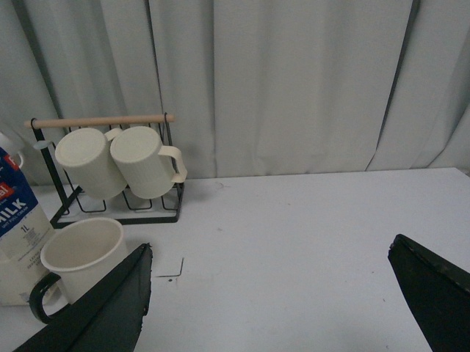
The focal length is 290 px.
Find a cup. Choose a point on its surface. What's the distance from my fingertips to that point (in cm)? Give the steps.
Where the fingertips would meet: at (258, 245), depth: about 10.0 cm
Cup: at (141, 157), depth: about 42.1 cm
Ahead = object depth - fingertip depth = 42.1 - 10.0 = 32.1 cm
Right of the fingertips: about -14.3 cm
Down from the fingertips: about -5.5 cm
Total distance = sqrt(ahead^2 + right^2 + down^2) = sqrt(32.1^2 + (-14.3)^2 + (-5.5)^2) = 35.6 cm
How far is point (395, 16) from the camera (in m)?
0.468
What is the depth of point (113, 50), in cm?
46.9
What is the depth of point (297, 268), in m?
0.429
